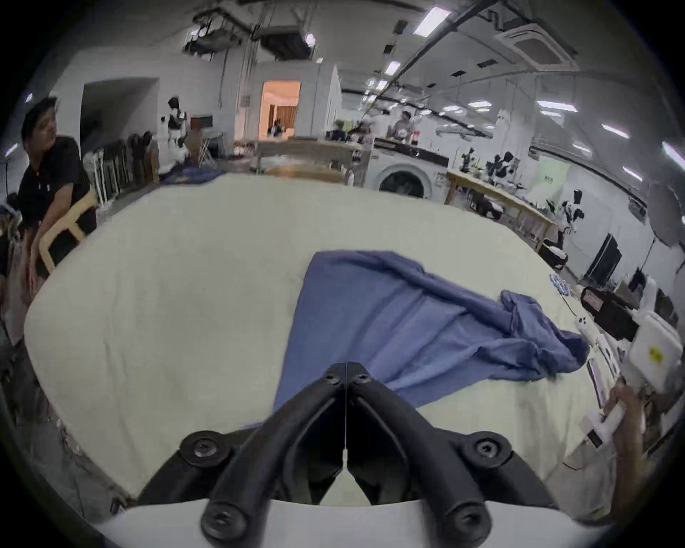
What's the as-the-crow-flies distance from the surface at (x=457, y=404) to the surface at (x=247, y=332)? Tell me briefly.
~285 mm
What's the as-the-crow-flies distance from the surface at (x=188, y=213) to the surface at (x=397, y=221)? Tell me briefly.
~650 mm
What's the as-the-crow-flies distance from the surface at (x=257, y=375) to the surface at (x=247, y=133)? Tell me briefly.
~6835 mm
